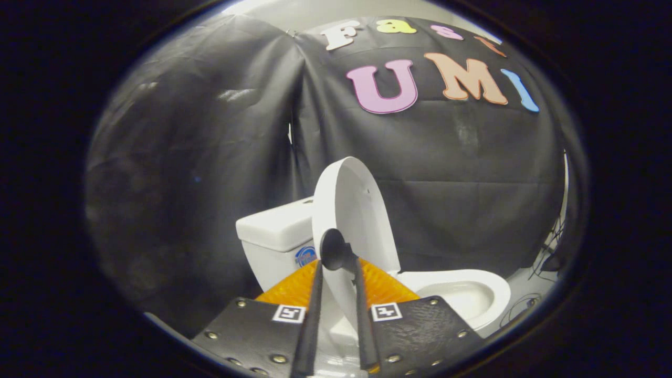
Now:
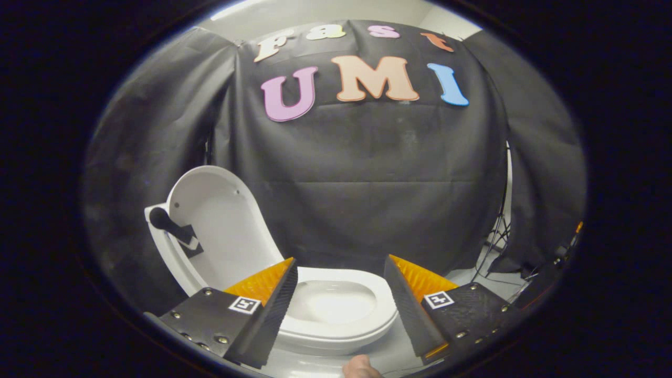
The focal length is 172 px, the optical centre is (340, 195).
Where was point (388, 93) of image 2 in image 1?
[485, 95]
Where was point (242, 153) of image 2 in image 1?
[334, 146]
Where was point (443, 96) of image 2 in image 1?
[522, 102]
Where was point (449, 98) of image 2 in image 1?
[526, 105]
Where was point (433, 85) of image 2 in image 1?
[512, 90]
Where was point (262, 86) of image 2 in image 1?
[348, 75]
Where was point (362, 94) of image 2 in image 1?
[465, 94]
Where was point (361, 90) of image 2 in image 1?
[463, 90]
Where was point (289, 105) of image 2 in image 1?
[388, 97]
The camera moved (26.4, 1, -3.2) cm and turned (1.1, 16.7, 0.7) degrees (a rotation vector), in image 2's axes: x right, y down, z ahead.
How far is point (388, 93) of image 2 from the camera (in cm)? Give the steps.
Match in image 1: (485, 95)
Lens distortion: too large to triangulate
Depth: about 61.4 cm
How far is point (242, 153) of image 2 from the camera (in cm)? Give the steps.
Match in image 1: (334, 146)
Lens distortion: too large to triangulate
Depth: about 75.5 cm
